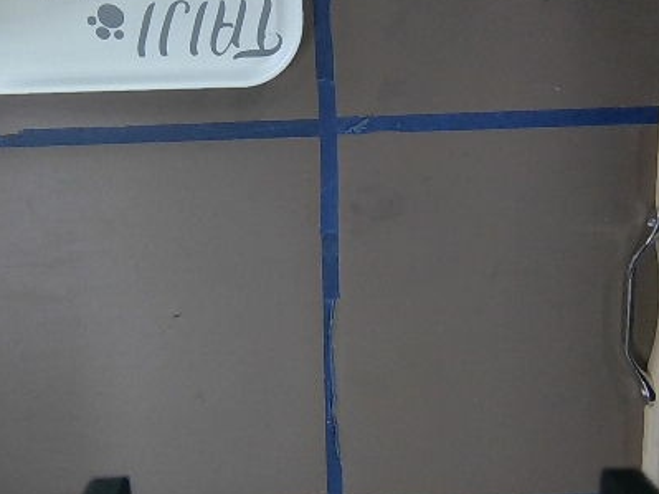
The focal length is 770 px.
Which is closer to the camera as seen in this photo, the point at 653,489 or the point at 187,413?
the point at 653,489

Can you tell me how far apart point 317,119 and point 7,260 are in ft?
0.653

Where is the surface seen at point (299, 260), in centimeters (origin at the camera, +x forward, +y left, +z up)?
(45.2, 1.8, -0.8)

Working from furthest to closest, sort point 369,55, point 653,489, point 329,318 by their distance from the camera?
point 329,318, point 369,55, point 653,489

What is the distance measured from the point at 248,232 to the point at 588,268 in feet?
0.658

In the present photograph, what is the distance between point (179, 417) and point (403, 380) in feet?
0.455

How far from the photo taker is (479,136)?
0.439m

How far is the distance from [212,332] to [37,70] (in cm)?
18.1

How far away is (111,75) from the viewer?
42.3 centimetres

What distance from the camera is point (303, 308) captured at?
18.07 inches

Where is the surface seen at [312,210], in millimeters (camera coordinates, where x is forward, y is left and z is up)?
(446, 10, 21)

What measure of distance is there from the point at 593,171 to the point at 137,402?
11.91 inches

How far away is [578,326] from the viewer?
46.5 centimetres

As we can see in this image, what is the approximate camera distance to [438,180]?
44.4 cm

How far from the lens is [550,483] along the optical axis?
0.488m

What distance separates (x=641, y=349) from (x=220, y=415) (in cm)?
25.6

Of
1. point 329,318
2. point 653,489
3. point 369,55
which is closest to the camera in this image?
point 653,489

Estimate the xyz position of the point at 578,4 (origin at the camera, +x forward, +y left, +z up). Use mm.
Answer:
(424, -138, 134)

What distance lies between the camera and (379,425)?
18.78 inches

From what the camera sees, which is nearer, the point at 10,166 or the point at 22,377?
the point at 10,166

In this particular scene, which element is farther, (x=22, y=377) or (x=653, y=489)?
(x=22, y=377)

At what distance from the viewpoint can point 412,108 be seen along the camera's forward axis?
0.434 m

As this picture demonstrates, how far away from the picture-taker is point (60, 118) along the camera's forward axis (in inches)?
16.89
